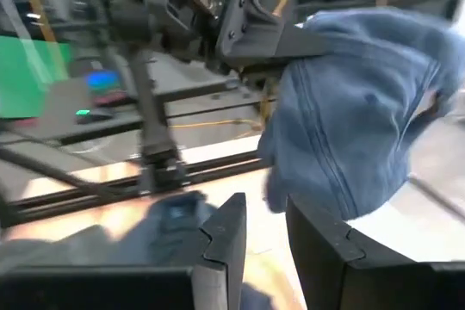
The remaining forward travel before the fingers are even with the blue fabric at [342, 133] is 3.8in.
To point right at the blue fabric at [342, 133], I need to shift 2.4in to the right and 0.0in up.
